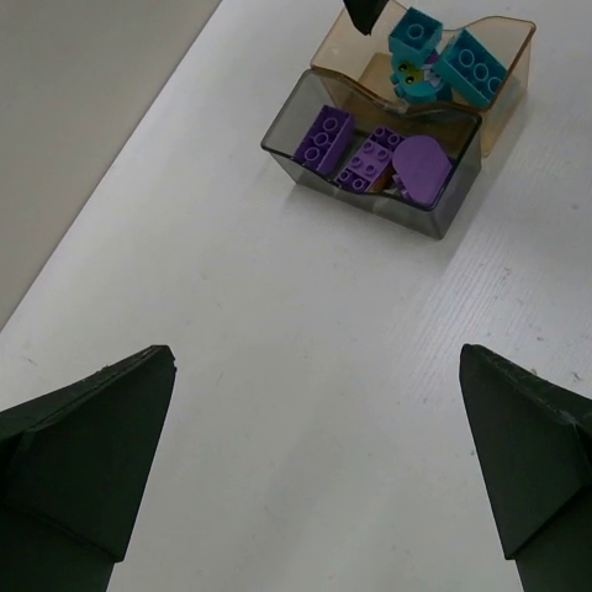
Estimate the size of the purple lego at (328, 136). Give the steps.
True size ~ 5.9 cm
Edge pixels: (310, 167), (343, 111)
Apparent size = sqrt((343 - 310)**2 + (167 - 111)**2) = 65 px
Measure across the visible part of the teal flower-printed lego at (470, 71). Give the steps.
True size ~ 3.7 cm
Edge pixels: (453, 88), (489, 53)
Apparent size = sqrt((489 - 453)**2 + (88 - 53)**2) = 50 px
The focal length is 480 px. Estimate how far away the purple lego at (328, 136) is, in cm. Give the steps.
Distance = focal length * true size / apparent size = 480 * 5.9 / 65 = 43.6 cm
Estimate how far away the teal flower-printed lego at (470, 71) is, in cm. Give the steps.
Distance = focal length * true size / apparent size = 480 * 3.7 / 50 = 35.5 cm
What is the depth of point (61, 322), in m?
0.497
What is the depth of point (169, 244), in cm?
47.7
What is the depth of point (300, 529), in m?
0.356
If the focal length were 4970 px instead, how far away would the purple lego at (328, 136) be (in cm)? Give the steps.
Distance = focal length * true size / apparent size = 4970 * 5.9 / 65 = 451.1 cm
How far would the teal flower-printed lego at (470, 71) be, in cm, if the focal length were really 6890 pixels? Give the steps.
Distance = focal length * true size / apparent size = 6890 * 3.7 / 50 = 509.9 cm
